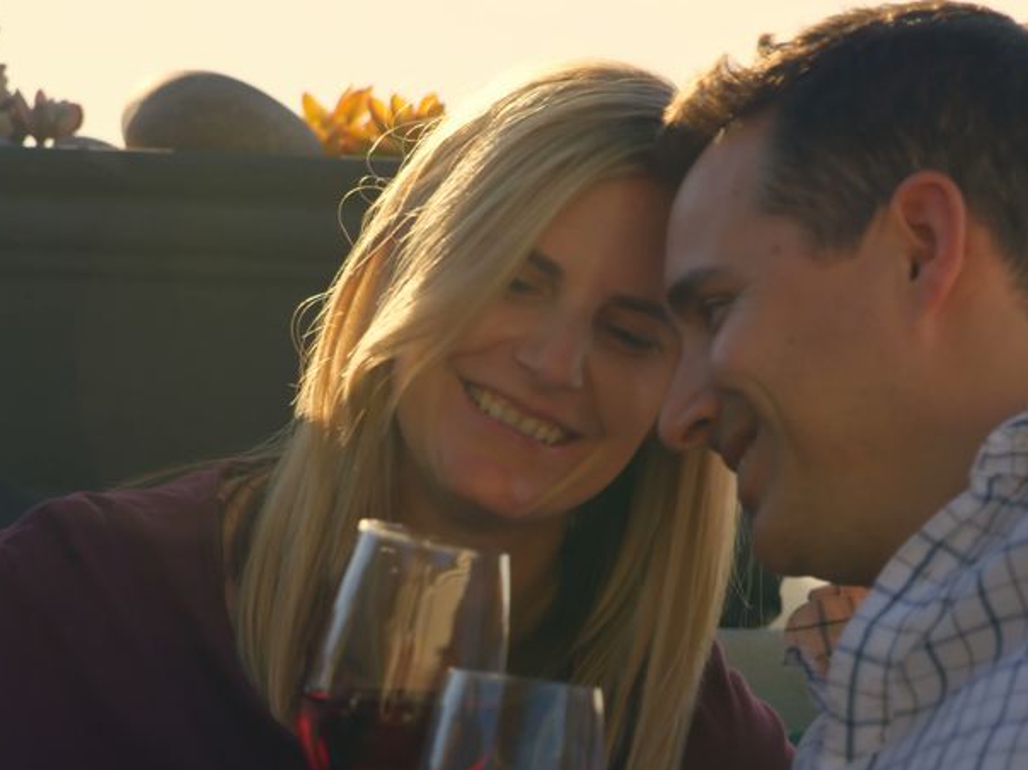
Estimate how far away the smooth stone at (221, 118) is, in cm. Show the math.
Opposite edges: (121, 131), (318, 140)
True size ≈ 29.0 cm
Size in the image = sqrt((318 - 121)^2 + (140 - 131)^2) = 197 px
Focal length ≈ 2410 px
Distance = focal length * true size / size in the image = 2410 * 29.0 / 197 = 354.8 cm
